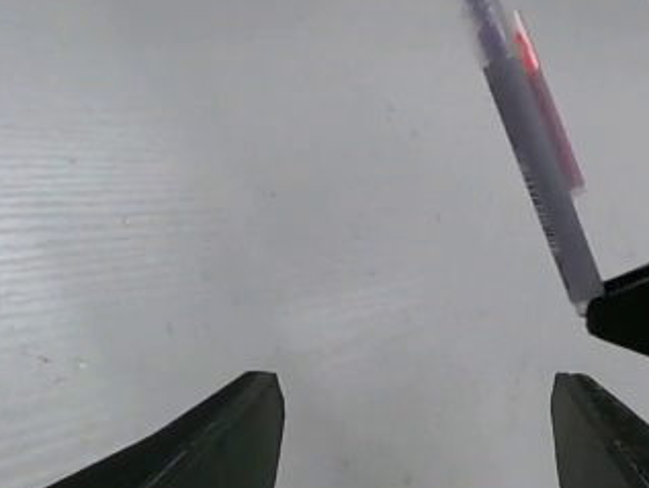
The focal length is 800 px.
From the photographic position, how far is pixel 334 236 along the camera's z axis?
34.9 centimetres

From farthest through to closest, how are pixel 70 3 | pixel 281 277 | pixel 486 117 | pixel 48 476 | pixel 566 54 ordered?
pixel 566 54 → pixel 486 117 → pixel 281 277 → pixel 70 3 → pixel 48 476

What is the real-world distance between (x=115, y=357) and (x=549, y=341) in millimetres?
249

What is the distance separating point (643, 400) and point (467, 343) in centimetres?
17.0

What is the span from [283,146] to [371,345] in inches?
3.61

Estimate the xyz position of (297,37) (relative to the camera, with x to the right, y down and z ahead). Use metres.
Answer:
(-0.010, -0.091, 0.369)

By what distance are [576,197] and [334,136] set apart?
19.7cm

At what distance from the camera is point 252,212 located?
0.33 m

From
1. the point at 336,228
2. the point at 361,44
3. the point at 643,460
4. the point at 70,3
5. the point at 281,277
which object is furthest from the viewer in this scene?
the point at 361,44

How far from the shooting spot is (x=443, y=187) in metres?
0.41

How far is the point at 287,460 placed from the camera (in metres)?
0.30

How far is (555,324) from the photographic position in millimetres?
437

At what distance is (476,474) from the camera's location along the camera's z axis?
1.193 feet

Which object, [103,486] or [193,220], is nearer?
[103,486]

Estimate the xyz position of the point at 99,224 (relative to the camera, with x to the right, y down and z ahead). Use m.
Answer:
(-0.074, -0.006, 0.282)

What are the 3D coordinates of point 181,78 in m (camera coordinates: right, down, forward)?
(-0.053, -0.062, 0.322)

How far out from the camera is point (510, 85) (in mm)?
227

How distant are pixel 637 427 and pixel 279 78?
10.84 inches

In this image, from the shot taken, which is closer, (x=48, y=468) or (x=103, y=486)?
(x=103, y=486)

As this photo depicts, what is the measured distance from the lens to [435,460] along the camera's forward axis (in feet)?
1.15

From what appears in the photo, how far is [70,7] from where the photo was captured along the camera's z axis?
30.0cm

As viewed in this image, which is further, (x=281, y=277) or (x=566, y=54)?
(x=566, y=54)

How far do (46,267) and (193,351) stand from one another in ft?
0.18
